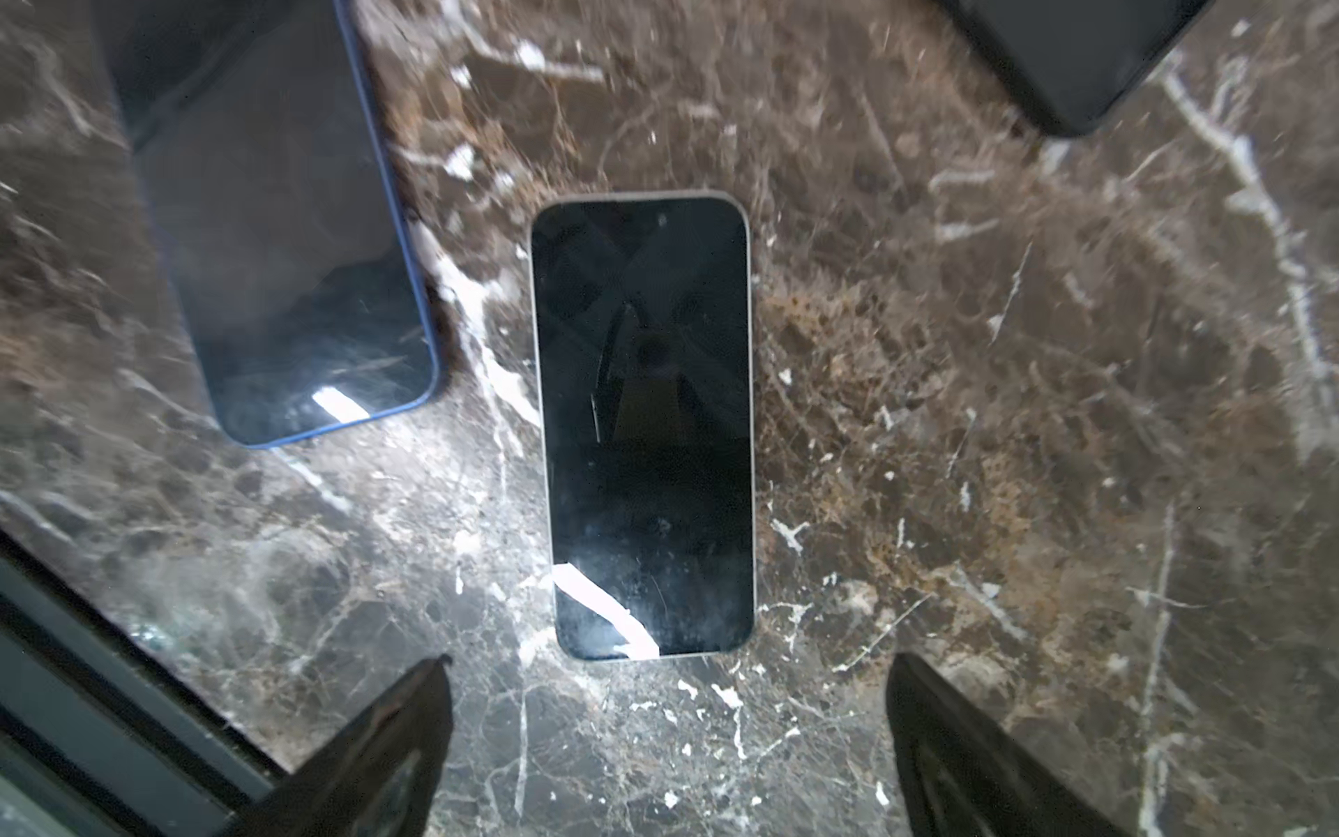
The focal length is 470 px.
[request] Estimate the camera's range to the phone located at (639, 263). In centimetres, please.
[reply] The depth is 15.4 cm.
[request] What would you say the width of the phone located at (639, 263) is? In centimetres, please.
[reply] Around 7.1 cm, I'd say.
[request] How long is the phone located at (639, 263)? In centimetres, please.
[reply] That's around 14.9 cm.
